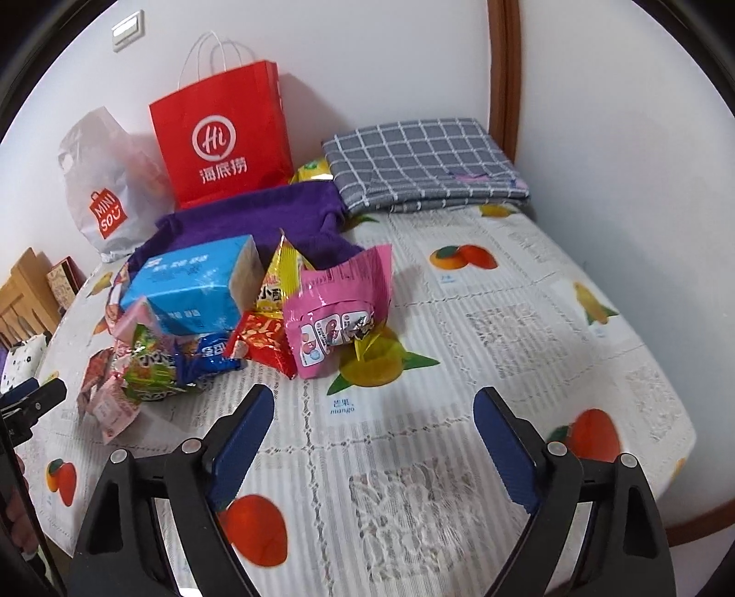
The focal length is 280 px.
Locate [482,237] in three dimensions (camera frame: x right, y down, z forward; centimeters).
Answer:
(14.6, -10.1, 35.1)

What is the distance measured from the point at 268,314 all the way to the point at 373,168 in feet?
1.050

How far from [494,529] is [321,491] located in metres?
0.113

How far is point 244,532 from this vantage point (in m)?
0.127

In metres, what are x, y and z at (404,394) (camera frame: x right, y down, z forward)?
(0.023, 0.059, 0.199)

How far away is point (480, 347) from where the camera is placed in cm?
22.3

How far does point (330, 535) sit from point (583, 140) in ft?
2.021

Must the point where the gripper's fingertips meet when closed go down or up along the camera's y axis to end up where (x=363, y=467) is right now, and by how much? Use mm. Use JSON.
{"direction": "down", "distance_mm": 63}

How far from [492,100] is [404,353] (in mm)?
622

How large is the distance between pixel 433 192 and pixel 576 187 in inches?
11.32

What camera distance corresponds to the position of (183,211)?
0.427m

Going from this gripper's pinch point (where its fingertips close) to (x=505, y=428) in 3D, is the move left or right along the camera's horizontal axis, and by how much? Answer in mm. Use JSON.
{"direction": "right", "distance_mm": 42}

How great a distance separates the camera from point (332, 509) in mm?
143

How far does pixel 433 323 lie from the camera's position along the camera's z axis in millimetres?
248

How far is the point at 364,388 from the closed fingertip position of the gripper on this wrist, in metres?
0.078

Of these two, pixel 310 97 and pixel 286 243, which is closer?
pixel 286 243

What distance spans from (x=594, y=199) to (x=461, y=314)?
0.372 metres

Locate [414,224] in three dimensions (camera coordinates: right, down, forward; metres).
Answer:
(0.057, -0.124, 0.381)

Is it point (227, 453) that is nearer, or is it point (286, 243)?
point (227, 453)

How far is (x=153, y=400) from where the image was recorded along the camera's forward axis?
0.629ft

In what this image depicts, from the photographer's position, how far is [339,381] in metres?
0.209

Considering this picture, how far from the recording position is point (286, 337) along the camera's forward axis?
22.2 centimetres

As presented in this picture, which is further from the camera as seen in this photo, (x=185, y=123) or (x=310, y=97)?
(x=310, y=97)

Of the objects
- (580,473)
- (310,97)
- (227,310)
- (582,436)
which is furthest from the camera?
(310,97)

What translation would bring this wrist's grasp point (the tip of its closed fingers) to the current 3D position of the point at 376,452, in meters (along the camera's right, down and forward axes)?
(0.001, 0.055, 0.040)

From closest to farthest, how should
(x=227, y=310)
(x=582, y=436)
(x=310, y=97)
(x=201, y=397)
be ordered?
(x=582, y=436)
(x=201, y=397)
(x=227, y=310)
(x=310, y=97)

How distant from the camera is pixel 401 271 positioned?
30.4 centimetres
